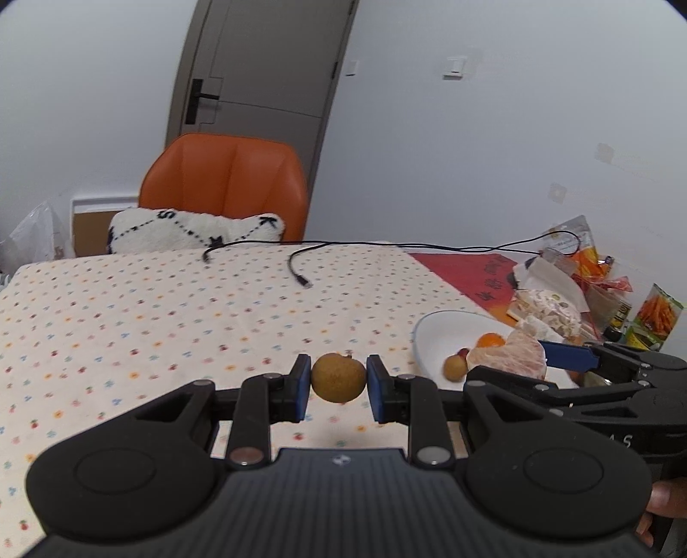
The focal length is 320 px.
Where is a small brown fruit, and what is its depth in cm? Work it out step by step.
Location: (337, 378)
Opposite edges: (332, 402), (343, 356)
Span in the image = sqrt((343 - 332)^2 + (402 - 356)^2) = 47 px
True span: about 2.2 cm
Distance = focal length * true span / span in the image = 320 * 2.2 / 47 = 15.0 cm
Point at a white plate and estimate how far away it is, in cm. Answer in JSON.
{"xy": [440, 334], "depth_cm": 35.3}
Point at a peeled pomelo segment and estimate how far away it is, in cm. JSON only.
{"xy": [523, 355], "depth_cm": 18.1}
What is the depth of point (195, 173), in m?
0.786
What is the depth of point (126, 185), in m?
1.251
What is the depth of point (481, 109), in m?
0.912
